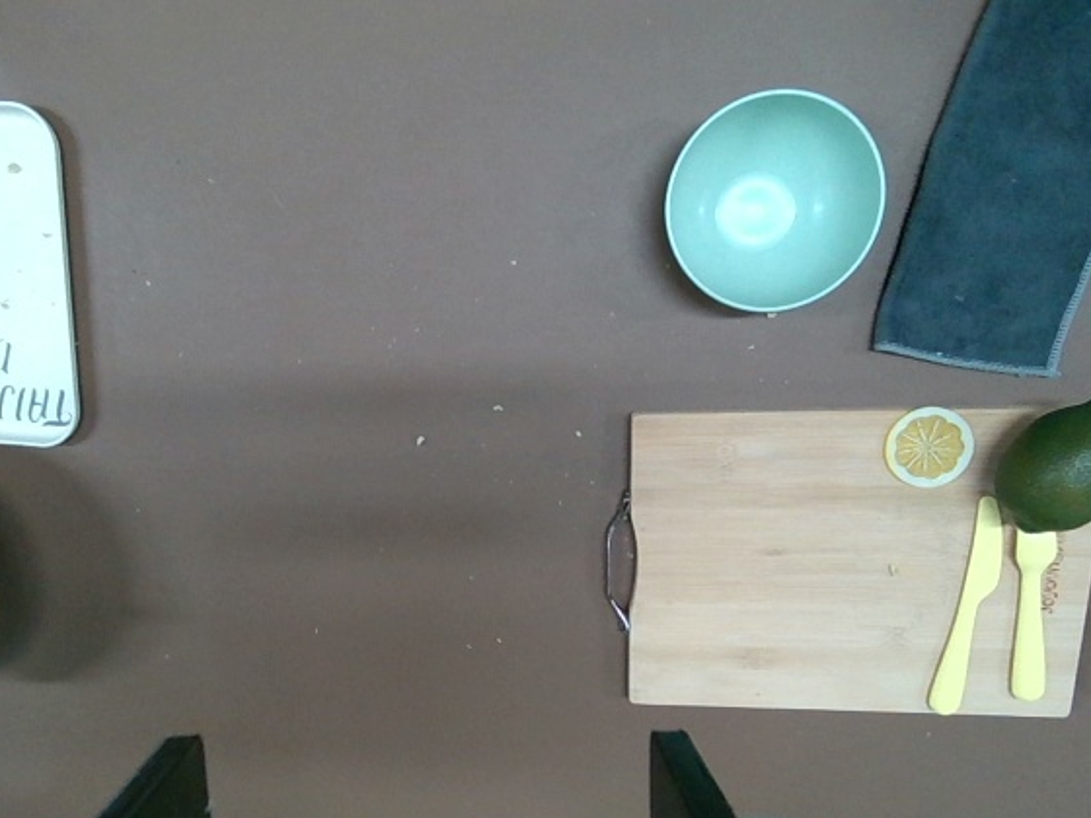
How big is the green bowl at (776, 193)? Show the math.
Real span ≈ 13.2 cm
Edges: (701, 126), (849, 273)
Span in pixels = sqrt((849 - 701)^2 + (273 - 126)^2) = 209 px
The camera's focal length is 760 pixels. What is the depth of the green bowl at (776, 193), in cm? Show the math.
Distance from the camera = focal length * real span / span in pixels = 760 * 13.2 / 209 = 48.0 cm
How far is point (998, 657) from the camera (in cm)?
55.9
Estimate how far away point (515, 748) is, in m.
0.643
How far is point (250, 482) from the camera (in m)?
0.618
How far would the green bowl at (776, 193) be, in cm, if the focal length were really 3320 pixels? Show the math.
Distance from the camera = focal length * real span / span in pixels = 3320 * 13.2 / 209 = 209.7 cm
